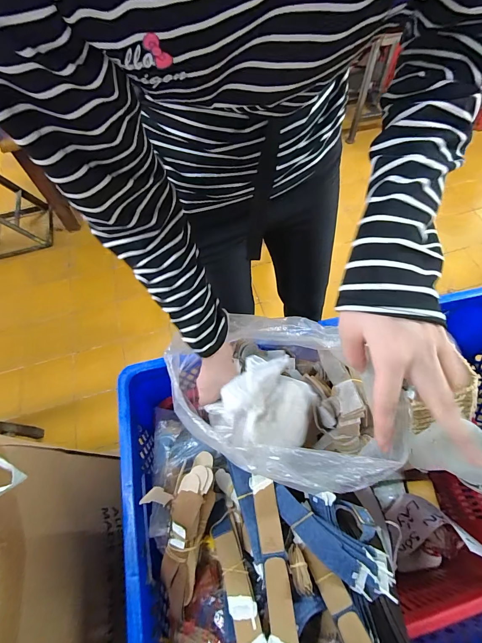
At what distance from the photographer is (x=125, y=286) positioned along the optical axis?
1.475 metres

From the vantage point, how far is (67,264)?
148.2cm

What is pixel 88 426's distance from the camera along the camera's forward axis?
3.786 feet

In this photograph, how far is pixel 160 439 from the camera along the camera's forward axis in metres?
0.541

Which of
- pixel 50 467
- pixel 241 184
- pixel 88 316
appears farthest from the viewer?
pixel 88 316

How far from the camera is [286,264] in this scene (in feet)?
2.339

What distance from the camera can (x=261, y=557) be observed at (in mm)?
403

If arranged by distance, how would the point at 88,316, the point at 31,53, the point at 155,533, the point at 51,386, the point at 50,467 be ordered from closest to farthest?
the point at 31,53 < the point at 155,533 < the point at 50,467 < the point at 51,386 < the point at 88,316

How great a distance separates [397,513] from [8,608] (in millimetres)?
632

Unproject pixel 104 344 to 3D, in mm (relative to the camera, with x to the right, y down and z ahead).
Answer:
(-561, 92, 1314)

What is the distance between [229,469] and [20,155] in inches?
57.71

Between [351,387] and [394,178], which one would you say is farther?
[351,387]

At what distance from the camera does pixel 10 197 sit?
179.1 centimetres

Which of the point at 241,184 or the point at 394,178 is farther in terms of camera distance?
the point at 241,184

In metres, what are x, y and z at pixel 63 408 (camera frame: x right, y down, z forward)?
(-0.657, 0.322, 1.189)

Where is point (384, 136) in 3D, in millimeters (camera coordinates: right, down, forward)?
(125, -160, 278)

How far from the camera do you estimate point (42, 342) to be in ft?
4.304

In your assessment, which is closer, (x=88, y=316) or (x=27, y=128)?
(x=27, y=128)

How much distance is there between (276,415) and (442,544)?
0.594m

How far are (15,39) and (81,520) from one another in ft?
2.060

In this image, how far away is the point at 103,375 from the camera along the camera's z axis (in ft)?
4.137

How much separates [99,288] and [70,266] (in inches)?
7.25

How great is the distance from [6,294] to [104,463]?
1.187 m
